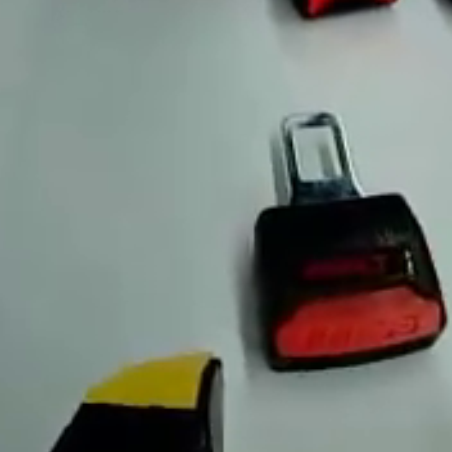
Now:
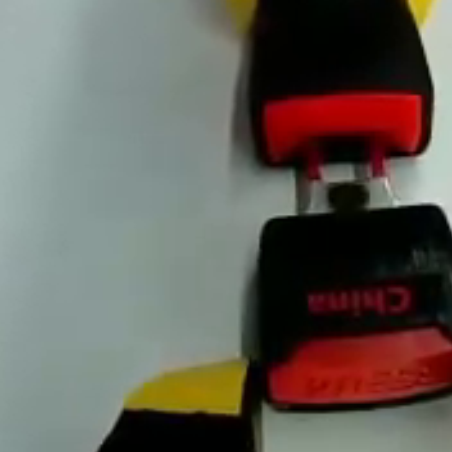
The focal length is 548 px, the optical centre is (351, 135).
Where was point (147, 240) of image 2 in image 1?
[202, 61]
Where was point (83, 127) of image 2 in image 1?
[143, 6]
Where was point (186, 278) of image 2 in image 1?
[232, 79]
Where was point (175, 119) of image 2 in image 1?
out of view
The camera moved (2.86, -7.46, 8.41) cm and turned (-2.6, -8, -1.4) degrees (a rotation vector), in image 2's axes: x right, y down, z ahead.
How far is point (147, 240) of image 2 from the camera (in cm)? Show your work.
Same point in image 1: (202, 61)
Lens distortion: too large to triangulate
Depth ≈ 15.0 cm
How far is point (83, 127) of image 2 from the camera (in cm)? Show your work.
Same point in image 1: (143, 6)
Lens distortion: too large to triangulate
Depth ≈ 17.5 cm
